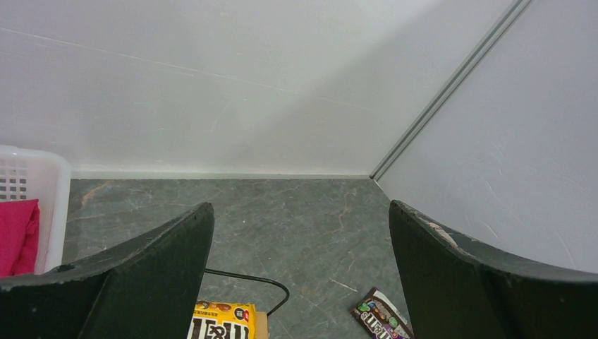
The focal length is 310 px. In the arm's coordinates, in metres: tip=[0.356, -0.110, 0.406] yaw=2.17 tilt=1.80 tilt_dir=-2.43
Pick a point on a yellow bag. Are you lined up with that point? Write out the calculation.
Yellow bag: at (223, 319)
Going straight down, the gripper lands: below the picture
Error right in the picture ≈ 0.011 m
Error up in the picture ≈ 0.042 m
Picture right, in the arm's axes = (cos(yaw), sin(yaw)) = (cos(2.17), sin(2.17)) = (-0.564, 0.826)
Picture up, in the arm's axes = (-sin(yaw), cos(yaw)) = (-0.826, -0.564)
Move = error right × picture right + error up × picture up = 0.011 × (-0.564, 0.826) + 0.042 × (-0.826, -0.564) = (-0.041, -0.015) m
Target = tip + move = (0.356, -0.110) + (-0.041, -0.015) = (0.315, -0.125) m
Length of the move = √((-0.041)² + (-0.015)²) = 0.044 m
Lined up (within 0.02 m)? 0.044 ≥ 0.02, so no
